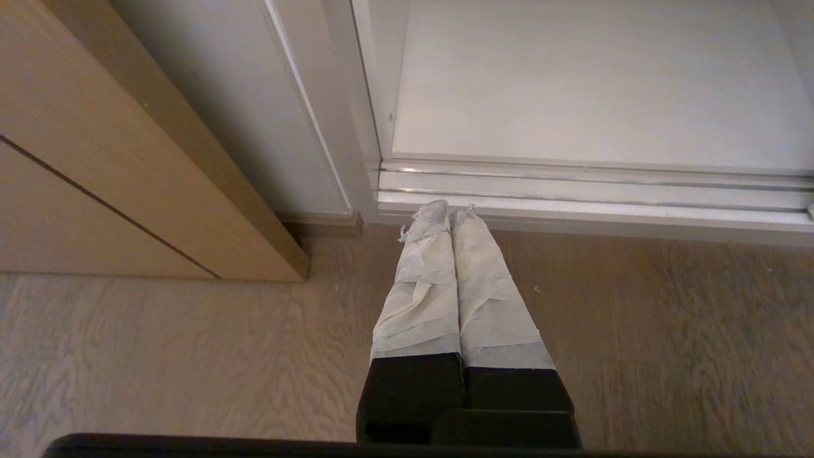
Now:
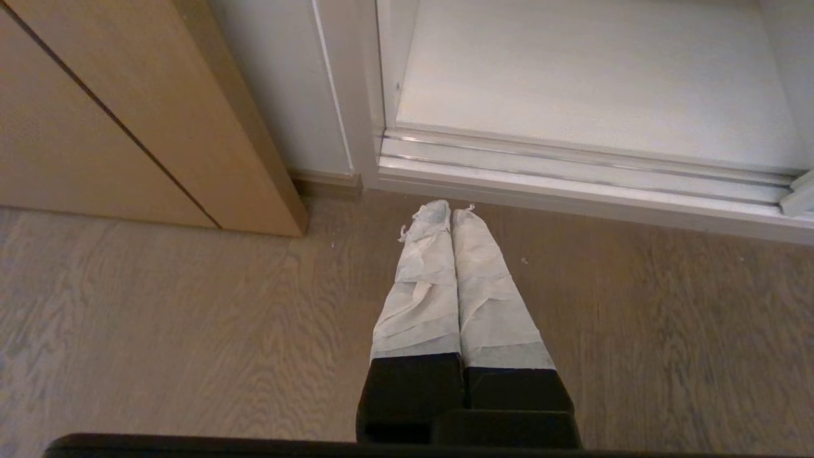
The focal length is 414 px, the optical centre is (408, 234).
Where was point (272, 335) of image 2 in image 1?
[281, 389]
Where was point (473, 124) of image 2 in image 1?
[473, 149]
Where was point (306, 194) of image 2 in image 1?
[305, 235]
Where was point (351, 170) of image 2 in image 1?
[349, 209]
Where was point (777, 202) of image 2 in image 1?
[805, 208]
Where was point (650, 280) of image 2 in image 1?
[672, 301]
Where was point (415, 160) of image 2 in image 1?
[415, 193]
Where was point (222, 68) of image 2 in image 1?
[196, 144]
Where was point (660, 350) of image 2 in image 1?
[689, 377]
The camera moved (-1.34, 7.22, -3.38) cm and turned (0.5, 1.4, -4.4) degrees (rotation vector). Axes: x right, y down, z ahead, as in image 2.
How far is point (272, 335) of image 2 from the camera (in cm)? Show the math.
Same point in image 1: (281, 389)
Lens distortion: small
With the camera's turn undone = (281, 389) rotated by (-0.5, -1.4, 4.4) degrees = (258, 384)
Shift in y = 384 - 335 = 49 px
Pixels from centre = 384 - 234 = 150 px
Depth = (focal length · move down - pixels from centre · move ahead) / shift = (414 · 7.22 - 150 · (-3.38)) / 49 = (2989.08 - (-507)) / 49 = 3496.08 / 49 = 71.3 cm
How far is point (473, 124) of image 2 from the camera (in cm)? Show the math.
Same point in image 1: (473, 149)
Lens distortion: small
With the camera's turn undone = (473, 149) rotated by (-0.5, -1.4, 4.4) degrees = (469, 158)
Shift in y = 158 - 124 = 34 px
Pixels from centre = 158 - 234 = -76 px
Depth = (focal length · move down - pixels from centre · move ahead) / shift = (414 · 7.22 - (-76) · (-3.38)) / 34 = (2989.08 - 256.88) / 34 = 2732.2 / 34 = 80.4 cm
